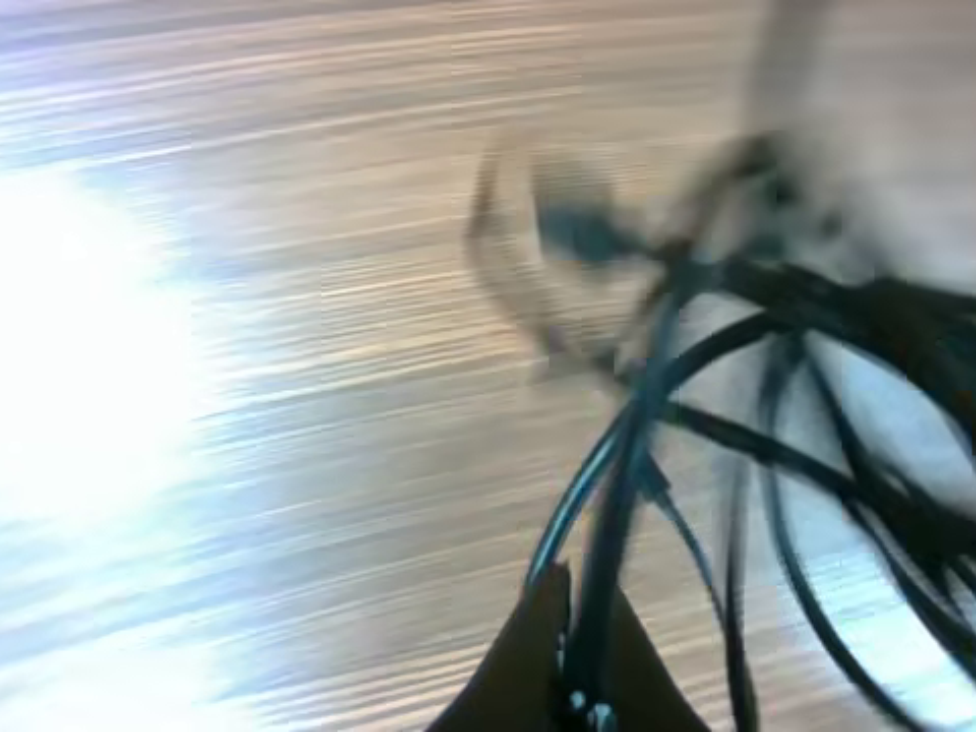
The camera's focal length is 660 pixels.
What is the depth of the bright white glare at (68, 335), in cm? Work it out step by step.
Real size ≈ 13.4 cm
Edges: (68, 175), (68, 515)
Size in the image = 515 − 175 = 340 px
Distance from the camera = focal length × real size / size in the image = 660 × 13.4 / 340 = 26.0 cm
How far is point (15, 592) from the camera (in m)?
0.255
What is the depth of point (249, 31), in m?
0.267
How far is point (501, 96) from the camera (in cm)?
28.9
